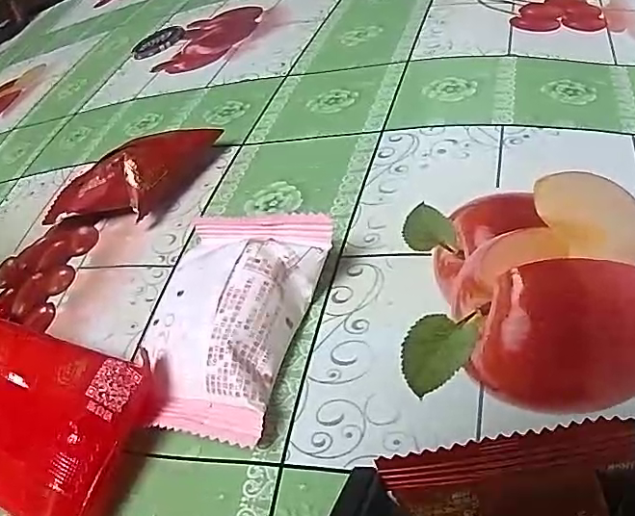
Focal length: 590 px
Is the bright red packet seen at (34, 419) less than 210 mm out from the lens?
Yes

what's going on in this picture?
a few small sealed packets, mostly red and one white with pink ends, are lying on a green and white tablecloth printed with fruit.

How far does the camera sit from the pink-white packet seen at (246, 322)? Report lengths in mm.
Depth: 149 mm.

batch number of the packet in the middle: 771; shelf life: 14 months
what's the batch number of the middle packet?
it's 771

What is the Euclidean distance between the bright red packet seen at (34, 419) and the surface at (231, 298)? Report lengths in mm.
Close to 67 mm.

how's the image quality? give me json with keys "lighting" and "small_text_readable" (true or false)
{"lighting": "bright enough to see everything clearly", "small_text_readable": false}

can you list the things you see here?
a pink and white packet, some red packets and a fruit-patterned tablecloth.

